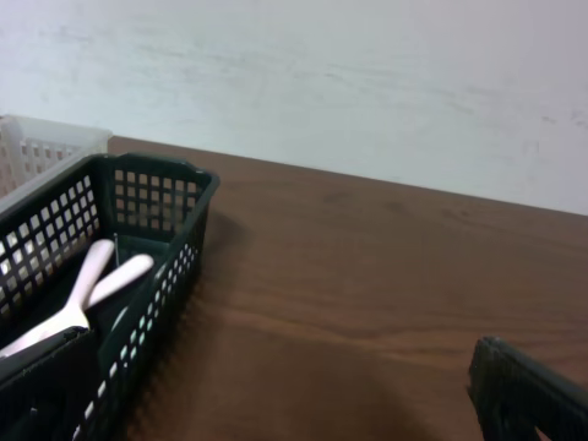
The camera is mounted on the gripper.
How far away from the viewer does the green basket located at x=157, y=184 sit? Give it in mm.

400 mm

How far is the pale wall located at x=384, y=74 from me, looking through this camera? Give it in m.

0.530 m

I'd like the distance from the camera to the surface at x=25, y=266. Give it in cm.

28.8 cm

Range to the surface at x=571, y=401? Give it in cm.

6.6 cm

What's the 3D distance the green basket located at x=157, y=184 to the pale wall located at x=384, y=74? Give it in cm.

32.9 cm

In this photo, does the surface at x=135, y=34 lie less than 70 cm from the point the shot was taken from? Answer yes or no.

Yes

